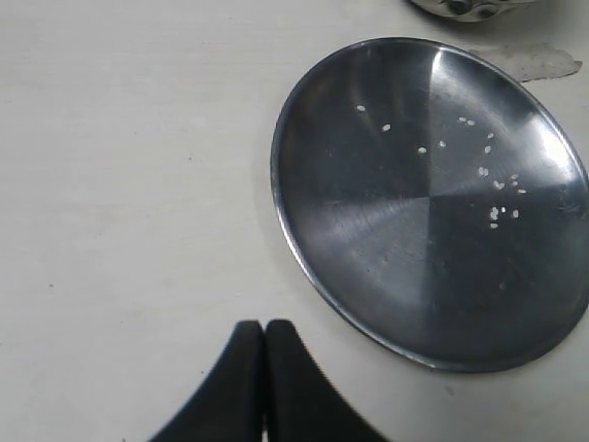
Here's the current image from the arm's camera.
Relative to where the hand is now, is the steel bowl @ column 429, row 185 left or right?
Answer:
Right
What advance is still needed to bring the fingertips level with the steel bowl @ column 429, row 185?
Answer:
Roughly 7.7 inches
